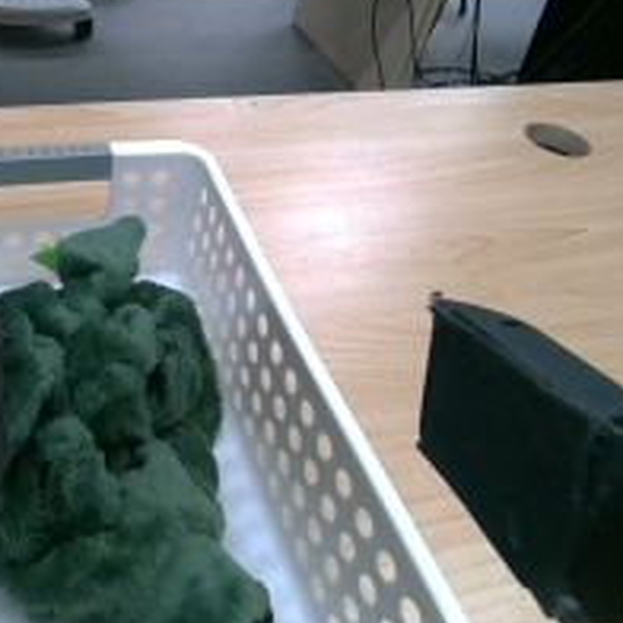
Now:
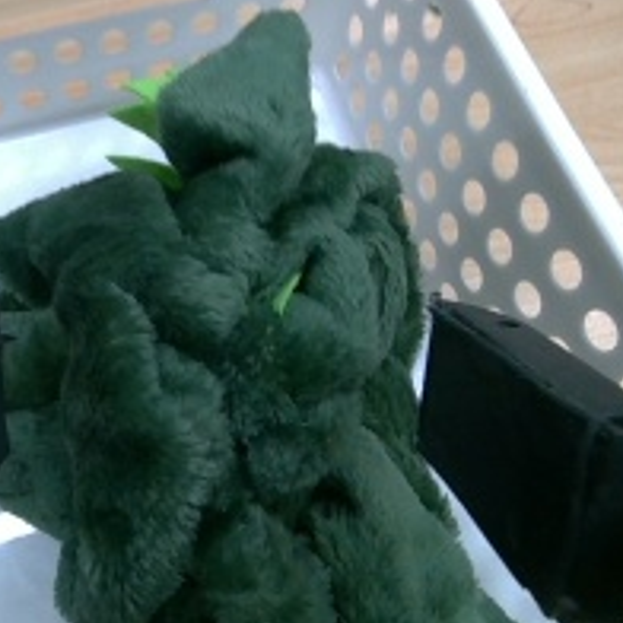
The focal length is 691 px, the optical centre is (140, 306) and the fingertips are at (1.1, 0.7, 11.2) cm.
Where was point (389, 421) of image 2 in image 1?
[188, 457]
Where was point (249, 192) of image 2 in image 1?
[96, 286]
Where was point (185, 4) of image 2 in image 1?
[89, 220]
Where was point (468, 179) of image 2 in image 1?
[250, 341]
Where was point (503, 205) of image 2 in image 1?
[264, 352]
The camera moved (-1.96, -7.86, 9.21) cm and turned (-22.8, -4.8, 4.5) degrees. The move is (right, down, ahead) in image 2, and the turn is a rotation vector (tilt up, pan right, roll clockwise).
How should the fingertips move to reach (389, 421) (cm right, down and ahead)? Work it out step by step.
In image 1: (188, 457)
Lens distortion: small
Without the rotation = (188, 457) rotated by (22.8, 4.8, -4.5) degrees = (248, 172)
Shift in y = 172 - 421 = -249 px
Pixels from centre = 172 - 306 = -134 px
Depth = (focal length · move down - pixels from centre · move ahead) / shift = (691 · (-7.86) - (-134) · 9.21) / (-249) = (-5431.26 - (-1234.14)) / (-249) = -4197.12 / (-249) = 16.9 cm
Right of the camera = (x - centre x) · depth / focal length = (389 - 140) · 16.9 / 691 = 6.1 cm
Down from the camera = (y - centre y) · depth / focal length = (421 - 306) · 16.9 / 691 = 2.8 cm
Offset = (right, down, depth) - fingertips = (6.1, 2.8, 16.9) - (1.1, 0.7, 11.2) = (5.0, 2.1, 5.7) cm
Between the fingers? no
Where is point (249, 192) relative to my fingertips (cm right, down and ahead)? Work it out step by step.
In image 1: (96, 286)
Lens distortion: small
Without the rotation = (96, 286) rotated by (22.8, 4.8, -4.5) degrees = (140, -6)
Shift in y = -6 - 192 = -198 px
Pixels from centre = -6 - 306 = -312 px
Depth = (focal length · move down - pixels from centre · move ahead) / shift = (691 · (-7.86) - (-312) · 9.21) / (-198) = (-5431.26 - (-2873.52)) / (-198) = -2557.74 / (-198) = 12.9 cm
Right of the camera = (x - centre x) · depth / focal length = (249 - 140) · 12.9 / 691 = 2.0 cm
Down from the camera = (y - centre y) · depth / focal length = (192 - 306) · 12.9 / 691 = -2.1 cm
Offset = (right, down, depth) - fingertips = (2.0, -2.1, 12.9) - (1.1, 0.7, 11.2) = (0.9, -2.8, 1.7) cm
Between the fingers? no
